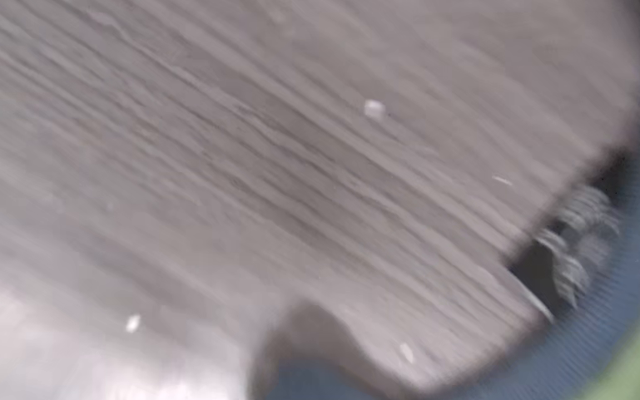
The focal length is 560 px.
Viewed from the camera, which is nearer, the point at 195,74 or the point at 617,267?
the point at 195,74

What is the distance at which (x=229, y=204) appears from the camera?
0.443 feet

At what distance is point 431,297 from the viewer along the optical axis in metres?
0.147

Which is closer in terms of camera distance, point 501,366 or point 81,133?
point 81,133

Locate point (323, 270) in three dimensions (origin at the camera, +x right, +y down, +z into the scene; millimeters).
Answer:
(1, 17, 141)

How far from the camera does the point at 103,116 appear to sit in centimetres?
12.8

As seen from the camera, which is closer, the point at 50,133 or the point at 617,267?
the point at 50,133

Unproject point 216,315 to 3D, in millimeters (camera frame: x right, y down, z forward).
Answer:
(-26, 27, 137)

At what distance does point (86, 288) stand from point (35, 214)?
0.064 feet

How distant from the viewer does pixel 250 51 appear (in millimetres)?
133

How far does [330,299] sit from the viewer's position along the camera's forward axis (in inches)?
5.59

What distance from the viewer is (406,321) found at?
0.146 m

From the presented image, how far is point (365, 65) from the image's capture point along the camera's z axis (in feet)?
0.451

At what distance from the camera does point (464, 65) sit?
14.2cm

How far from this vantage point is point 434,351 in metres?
0.148

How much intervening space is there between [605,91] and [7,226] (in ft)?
0.486

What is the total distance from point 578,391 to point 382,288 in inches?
2.53

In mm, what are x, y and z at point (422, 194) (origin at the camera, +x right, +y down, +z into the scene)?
(26, -1, 143)

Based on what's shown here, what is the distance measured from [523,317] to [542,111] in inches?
1.98

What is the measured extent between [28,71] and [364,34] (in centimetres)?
7.5

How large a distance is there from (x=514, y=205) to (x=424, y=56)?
0.043 meters
